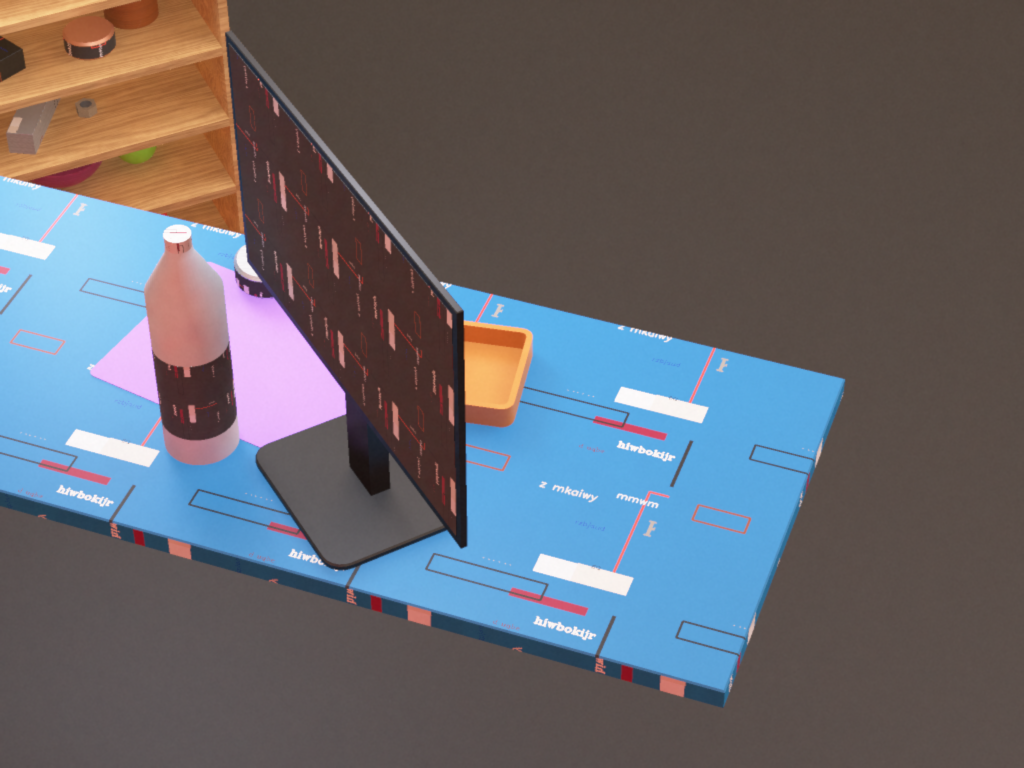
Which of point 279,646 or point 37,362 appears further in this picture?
point 279,646

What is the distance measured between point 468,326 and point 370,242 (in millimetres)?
524

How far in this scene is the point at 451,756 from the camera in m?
3.43

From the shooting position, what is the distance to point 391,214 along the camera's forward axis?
4332mm

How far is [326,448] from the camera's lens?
2.77m

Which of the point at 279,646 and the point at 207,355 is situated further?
the point at 279,646

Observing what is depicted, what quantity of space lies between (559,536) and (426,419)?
1.072 ft

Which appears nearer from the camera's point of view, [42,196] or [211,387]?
[211,387]

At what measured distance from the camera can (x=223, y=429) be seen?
274.0 centimetres

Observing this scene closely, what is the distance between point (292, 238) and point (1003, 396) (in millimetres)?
1746

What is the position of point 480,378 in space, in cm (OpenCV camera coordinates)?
(-3.8, -0.7, 286.6)

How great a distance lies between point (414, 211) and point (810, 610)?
1.16m

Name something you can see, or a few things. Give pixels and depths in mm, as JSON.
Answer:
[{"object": "bottle", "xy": [191, 353], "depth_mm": 2642}]

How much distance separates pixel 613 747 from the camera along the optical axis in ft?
11.29

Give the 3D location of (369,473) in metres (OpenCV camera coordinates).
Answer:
(-0.161, 0.101, 2.686)

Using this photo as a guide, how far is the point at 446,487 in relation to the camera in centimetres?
243.5

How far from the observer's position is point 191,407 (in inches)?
106.19

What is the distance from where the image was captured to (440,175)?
173.85 inches
